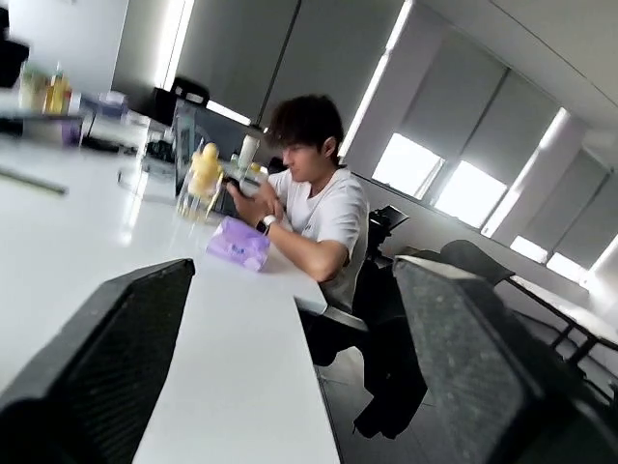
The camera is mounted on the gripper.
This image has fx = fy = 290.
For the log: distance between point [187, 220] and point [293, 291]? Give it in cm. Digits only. 24
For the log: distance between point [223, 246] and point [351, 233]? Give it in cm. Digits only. 35
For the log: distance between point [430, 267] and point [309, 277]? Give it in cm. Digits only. 49
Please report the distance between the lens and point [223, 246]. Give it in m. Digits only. 0.47
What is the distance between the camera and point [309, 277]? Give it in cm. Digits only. 57
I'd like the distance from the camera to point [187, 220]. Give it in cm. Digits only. 55
